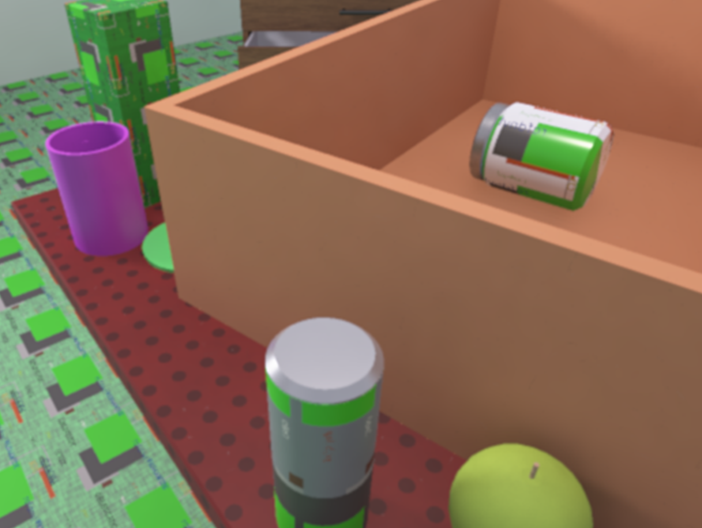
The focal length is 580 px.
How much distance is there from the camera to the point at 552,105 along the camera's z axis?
835 mm

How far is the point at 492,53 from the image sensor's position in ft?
2.775

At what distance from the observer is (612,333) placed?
27.5 centimetres

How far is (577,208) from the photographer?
1.995 feet

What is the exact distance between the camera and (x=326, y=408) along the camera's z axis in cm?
24.1

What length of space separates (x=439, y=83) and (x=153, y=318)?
47.1cm

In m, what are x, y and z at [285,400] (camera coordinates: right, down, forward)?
(-0.029, 0.059, 0.246)

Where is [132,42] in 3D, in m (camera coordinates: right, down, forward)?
(-0.203, -0.204, 0.525)

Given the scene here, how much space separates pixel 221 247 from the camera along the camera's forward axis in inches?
16.48

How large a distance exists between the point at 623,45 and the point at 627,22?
26 mm

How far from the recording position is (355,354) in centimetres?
25.7

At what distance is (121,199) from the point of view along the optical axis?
0.518 metres

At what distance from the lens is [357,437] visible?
260mm

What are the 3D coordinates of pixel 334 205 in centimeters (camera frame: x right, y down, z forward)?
(-1.0, -3.3, 33.4)
